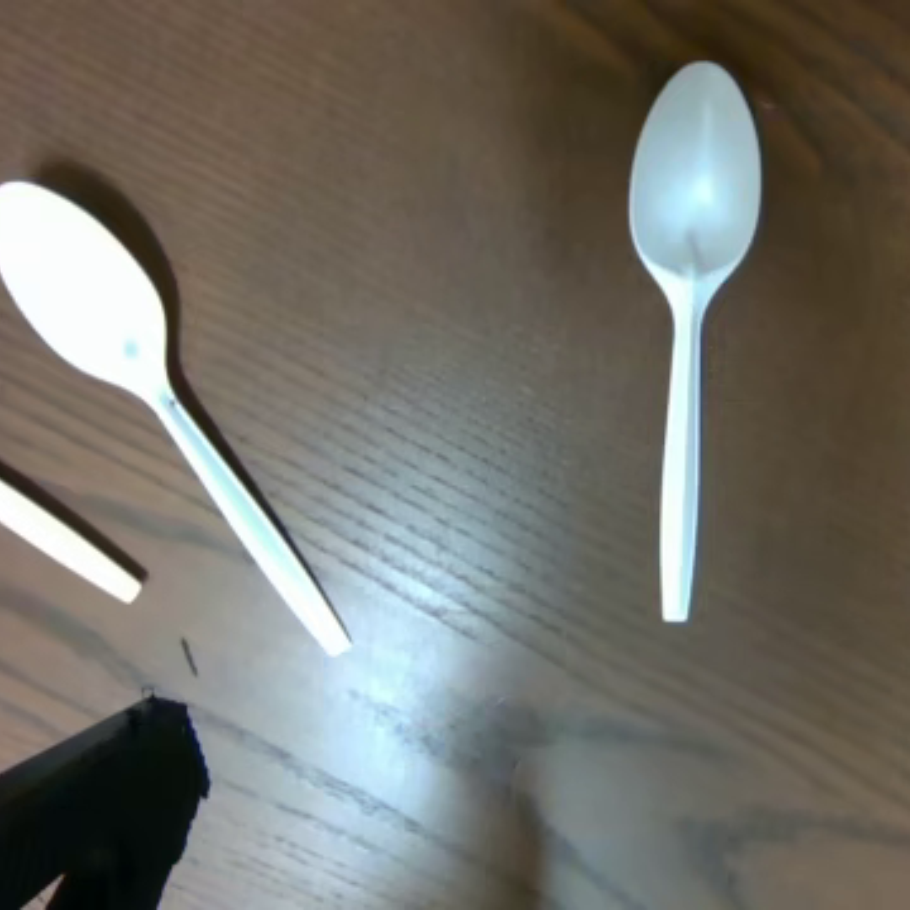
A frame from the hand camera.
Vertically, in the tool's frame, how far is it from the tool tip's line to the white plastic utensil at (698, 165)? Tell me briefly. Estimate: 1.7 inches up.
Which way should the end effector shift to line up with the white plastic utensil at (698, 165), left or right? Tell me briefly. Going by the photo, right.
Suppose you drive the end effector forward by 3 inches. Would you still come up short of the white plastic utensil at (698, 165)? yes
